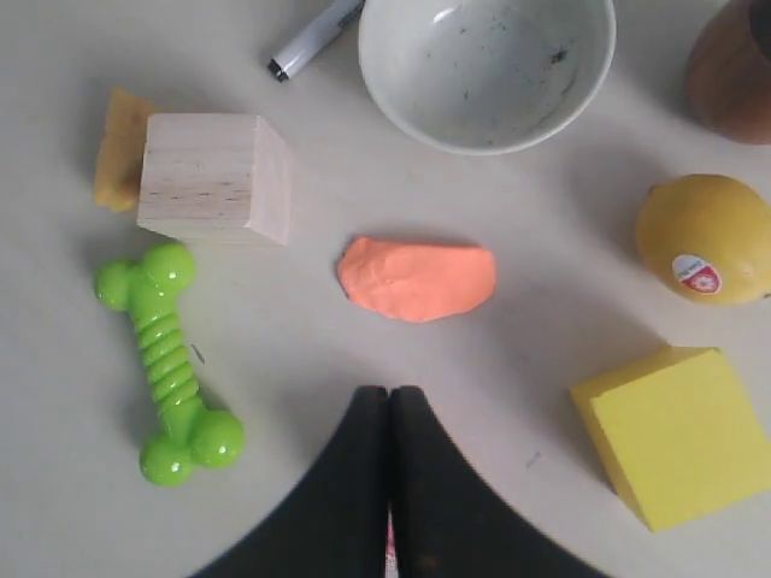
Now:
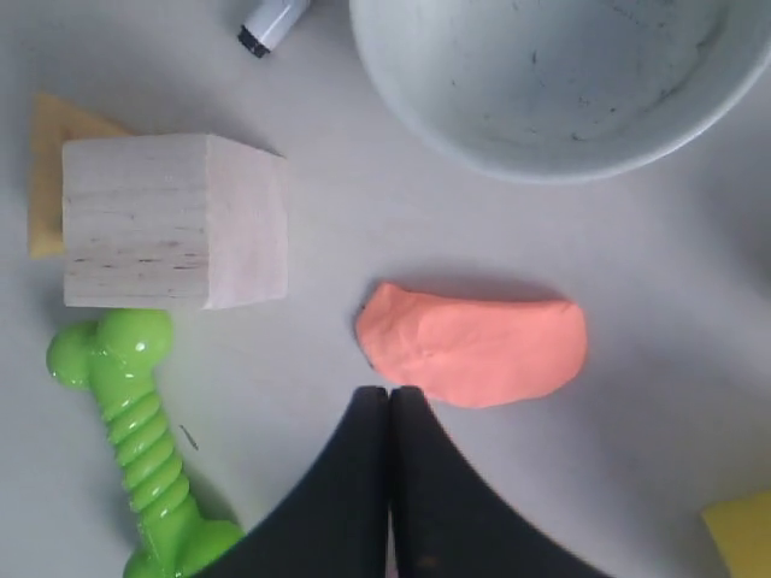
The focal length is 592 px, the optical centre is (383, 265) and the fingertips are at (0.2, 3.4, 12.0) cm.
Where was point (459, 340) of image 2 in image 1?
[411, 271]
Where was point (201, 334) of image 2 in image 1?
[216, 275]
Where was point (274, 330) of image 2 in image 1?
[274, 271]
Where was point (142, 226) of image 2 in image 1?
[204, 172]
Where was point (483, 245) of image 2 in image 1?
[429, 210]
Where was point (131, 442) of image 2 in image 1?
[156, 347]
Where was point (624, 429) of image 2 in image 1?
[518, 333]
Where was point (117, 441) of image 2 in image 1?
[145, 346]
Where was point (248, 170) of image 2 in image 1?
[275, 148]
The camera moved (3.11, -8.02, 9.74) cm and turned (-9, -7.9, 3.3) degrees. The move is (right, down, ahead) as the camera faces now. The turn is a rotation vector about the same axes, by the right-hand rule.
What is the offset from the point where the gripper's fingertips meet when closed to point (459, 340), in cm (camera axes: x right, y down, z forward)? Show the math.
Match in image 1: (411, 271)
Lens distortion: small
Corrected for the turn = (411, 271) rotated by (9, 7.9, -3.3) degrees = (492, 173)
Shift in y = 173 - 340 = -167 px
Pixels from centre = 173 - 265 = -92 px
Depth = (focal length * move down - pixels from centre * move ahead) / shift = (592 * (-8.02) - (-92) * 9.74) / (-167) = (-4747.84 - (-896.08)) / (-167) = -3851.76 / (-167) = 23.1 cm
Right of the camera = (x - centre x) * depth / focal length = (459 - 383) * 23.1 / 592 = 3.0 cm
Down from the camera = (y - centre y) * depth / focal length = (340 - 265) * 23.1 / 592 = 2.9 cm
From the fingertips = (right, down, depth) - fingertips = (3.0, 2.9, 23.1) - (0.2, 3.4, 12.0) = (2.8, -0.5, 11.1) cm
Would the fingertips close on that exact spot? no
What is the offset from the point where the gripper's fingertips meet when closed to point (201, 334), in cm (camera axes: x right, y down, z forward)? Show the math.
Match in image 1: (216, 275)
Lens distortion: small
Corrected for the turn = (216, 275) rotated by (9, 7.9, -3.3) degrees = (299, 190)
Shift in y = 190 - 334 = -144 px
Pixels from centre = 190 - 265 = -75 px
Depth = (focal length * move down - pixels from centre * move ahead) / shift = (592 * (-8.02) - (-75) * 9.74) / (-144) = (-4747.84 - (-730.5)) / (-144) = -4017.34 / (-144) = 27.9 cm
Right of the camera = (x - centre x) * depth / focal length = (201 - 383) * 27.9 / 592 = -8.6 cm
Down from the camera = (y - centre y) * depth / focal length = (334 - 265) * 27.9 / 592 = 3.3 cm
From the fingertips = (right, down, depth) - fingertips = (-8.6, 3.3, 27.9) - (0.2, 3.4, 12.0) = (-8.8, -0.1, 15.9) cm
Would the fingertips close on that exact spot? no
